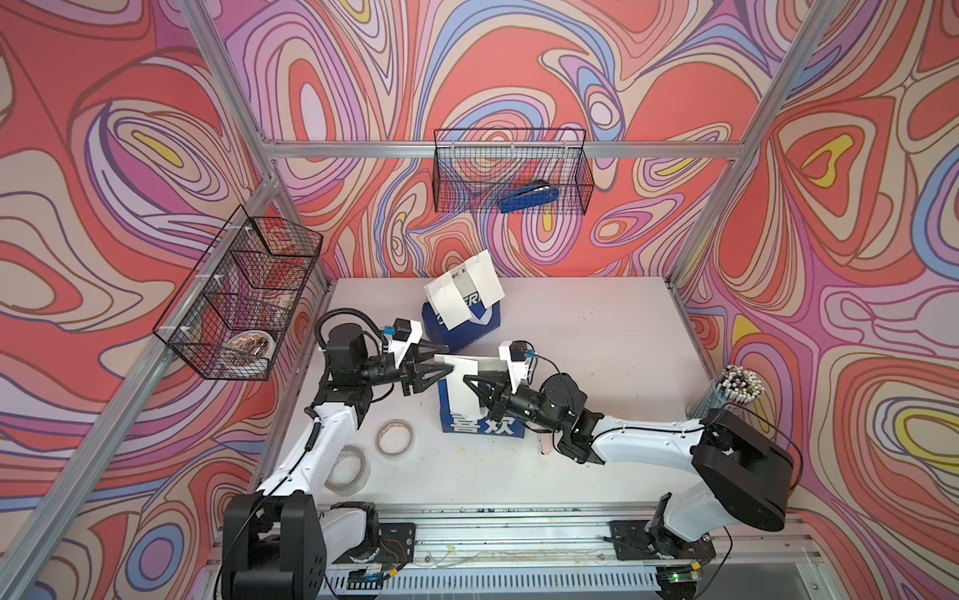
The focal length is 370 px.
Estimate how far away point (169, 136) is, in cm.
65.3
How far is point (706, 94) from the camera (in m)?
0.836
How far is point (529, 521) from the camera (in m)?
0.787
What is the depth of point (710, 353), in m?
1.086
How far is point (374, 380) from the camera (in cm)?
67.4
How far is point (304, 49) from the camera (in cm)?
76.4
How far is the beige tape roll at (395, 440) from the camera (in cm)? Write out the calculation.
Physical span ≈ 10.2 cm
Edges: (374, 440), (416, 440)
Span in pixels = 416 - 374 = 42 px
Depth = focal length · physical span / span in pixels = 370 · 10.2 / 42 = 89.9 cm
